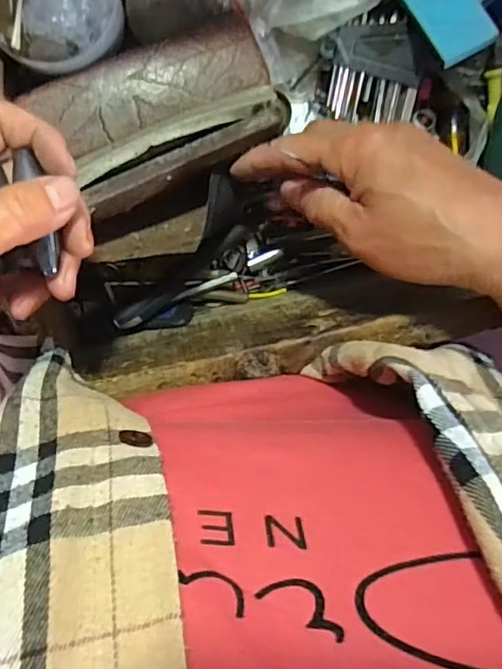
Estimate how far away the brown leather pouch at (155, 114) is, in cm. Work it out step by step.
Opposite edges: (76, 166), (268, 68)
Actual size ~ 12.1 cm
Apparent size = sqrt((268 - 76)**2 + (166 - 68)**2) = 216 px
Focal length ~ 570 px
Depth = focal length * actual size / apparent size = 570 * 12.1 / 216 = 31.9 cm
